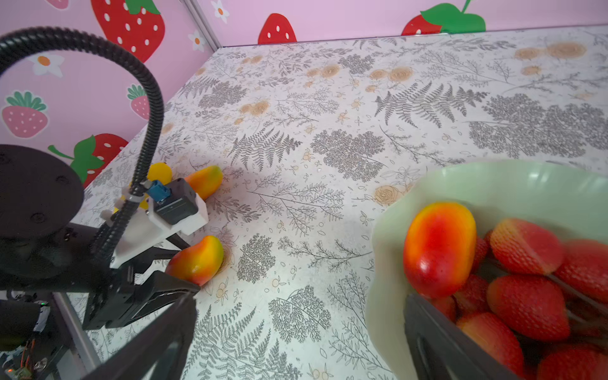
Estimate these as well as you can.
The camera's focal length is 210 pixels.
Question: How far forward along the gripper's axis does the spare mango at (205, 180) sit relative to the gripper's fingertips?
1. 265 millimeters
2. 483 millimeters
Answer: 1

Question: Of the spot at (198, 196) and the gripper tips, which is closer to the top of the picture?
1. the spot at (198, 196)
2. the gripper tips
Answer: 1

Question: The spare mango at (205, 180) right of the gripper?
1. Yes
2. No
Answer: 2

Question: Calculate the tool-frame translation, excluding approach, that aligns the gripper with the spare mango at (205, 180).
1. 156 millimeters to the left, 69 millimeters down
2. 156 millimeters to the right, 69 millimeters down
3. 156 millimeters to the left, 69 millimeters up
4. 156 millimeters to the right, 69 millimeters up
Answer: 1

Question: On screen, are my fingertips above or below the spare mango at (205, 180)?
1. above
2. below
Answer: 2

